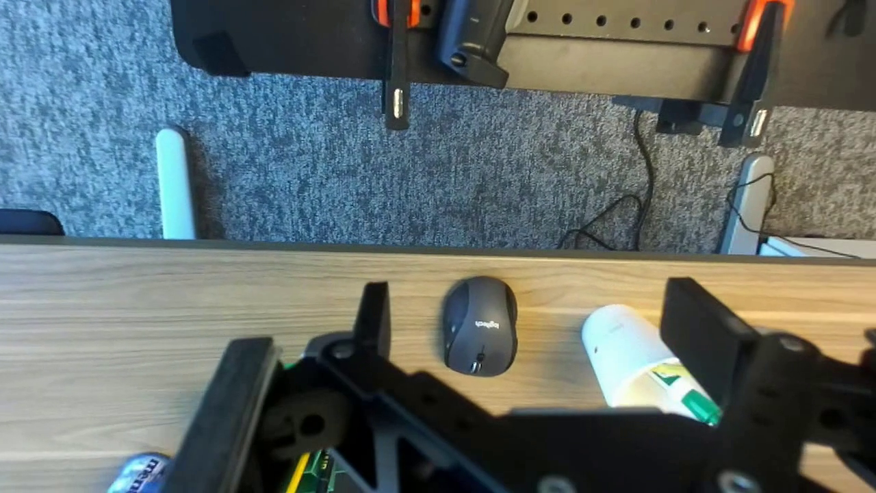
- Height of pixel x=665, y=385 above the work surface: 8.6 cm
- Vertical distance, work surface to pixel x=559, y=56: 1.6 cm
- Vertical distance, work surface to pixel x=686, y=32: 2.4 cm
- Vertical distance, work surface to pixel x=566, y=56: 1.7 cm
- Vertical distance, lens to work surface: 40.9 cm
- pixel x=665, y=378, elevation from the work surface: 8.2 cm
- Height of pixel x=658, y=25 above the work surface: 2.4 cm
